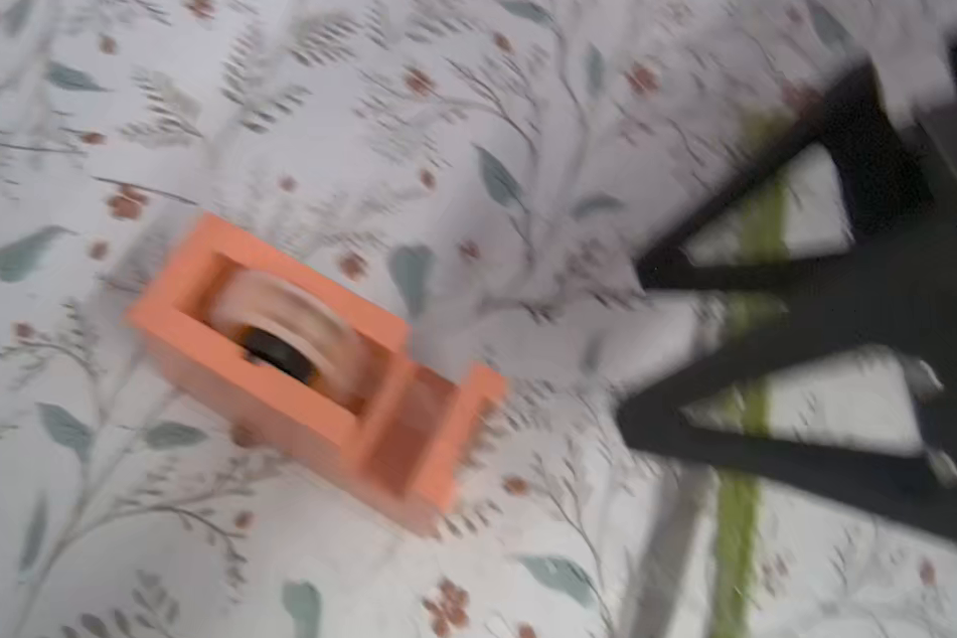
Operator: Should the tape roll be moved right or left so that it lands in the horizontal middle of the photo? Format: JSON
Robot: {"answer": "right"}
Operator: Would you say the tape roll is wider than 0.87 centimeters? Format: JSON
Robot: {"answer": true}
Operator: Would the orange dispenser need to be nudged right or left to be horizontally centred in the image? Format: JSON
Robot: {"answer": "right"}
